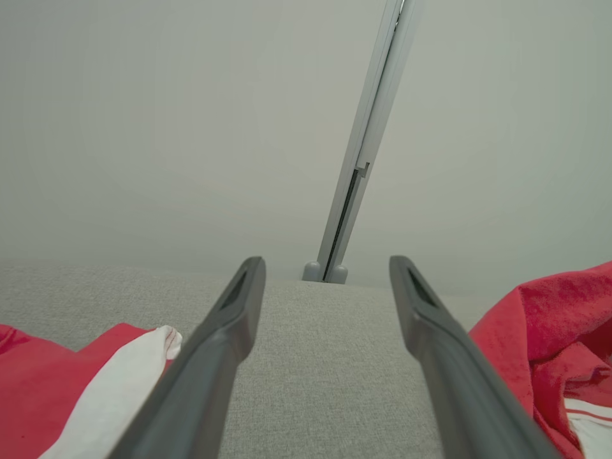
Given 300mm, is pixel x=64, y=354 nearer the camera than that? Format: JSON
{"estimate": true}

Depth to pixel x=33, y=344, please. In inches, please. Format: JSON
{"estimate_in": 8.0}

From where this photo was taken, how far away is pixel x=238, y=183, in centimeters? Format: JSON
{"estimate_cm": 65.9}

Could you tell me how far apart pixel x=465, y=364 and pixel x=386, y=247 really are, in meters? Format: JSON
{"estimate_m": 0.732}

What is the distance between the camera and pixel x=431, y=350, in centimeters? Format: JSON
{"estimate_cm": 6.9}

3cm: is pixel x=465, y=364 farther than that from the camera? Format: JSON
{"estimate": true}

